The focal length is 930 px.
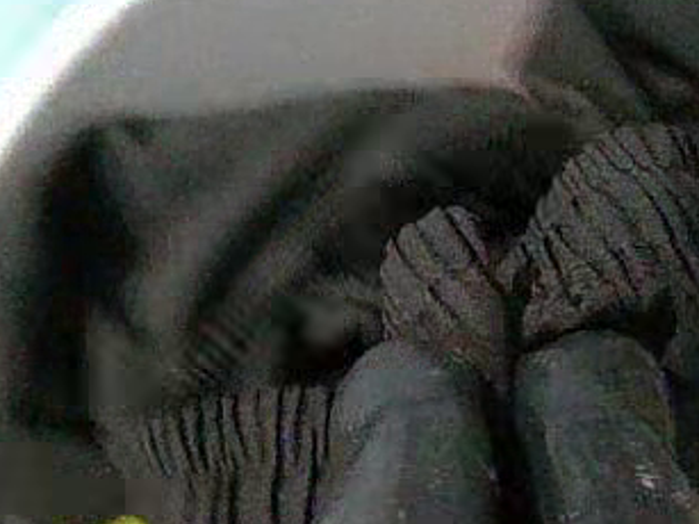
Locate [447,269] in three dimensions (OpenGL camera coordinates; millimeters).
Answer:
(11, -1, -100)

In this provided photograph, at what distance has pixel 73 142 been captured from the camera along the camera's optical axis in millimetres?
343

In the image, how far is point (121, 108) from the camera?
0.351 m

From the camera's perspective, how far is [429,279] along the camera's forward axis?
9.9cm

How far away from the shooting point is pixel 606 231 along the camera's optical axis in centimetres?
10.6

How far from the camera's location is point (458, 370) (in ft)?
0.278

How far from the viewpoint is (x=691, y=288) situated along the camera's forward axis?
100mm

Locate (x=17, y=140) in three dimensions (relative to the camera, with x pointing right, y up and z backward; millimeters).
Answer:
(-114, 41, -330)

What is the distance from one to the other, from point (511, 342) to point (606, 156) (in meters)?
0.037

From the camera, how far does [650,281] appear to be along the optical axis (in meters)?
0.099

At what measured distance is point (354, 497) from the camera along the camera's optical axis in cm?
6.4

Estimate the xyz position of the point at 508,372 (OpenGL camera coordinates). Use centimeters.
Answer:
(1.6, -1.1, -8.9)

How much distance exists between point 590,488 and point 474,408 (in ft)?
0.053

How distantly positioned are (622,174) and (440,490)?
64mm

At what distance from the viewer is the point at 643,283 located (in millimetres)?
99

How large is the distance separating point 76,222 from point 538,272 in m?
0.251
